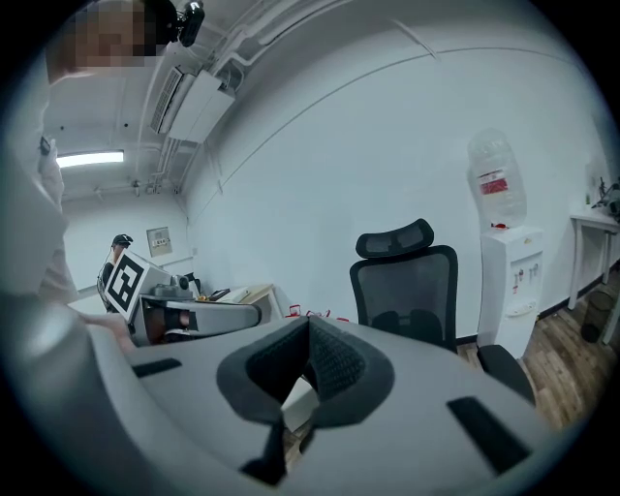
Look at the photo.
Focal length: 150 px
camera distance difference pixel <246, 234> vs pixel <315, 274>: 37.1 centimetres.
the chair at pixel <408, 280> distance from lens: 59.4 centimetres.
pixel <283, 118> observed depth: 107.8 centimetres.
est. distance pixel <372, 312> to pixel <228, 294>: 119.4 centimetres.
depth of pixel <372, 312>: 64.4 centimetres.
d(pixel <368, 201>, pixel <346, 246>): 34.1 centimetres.
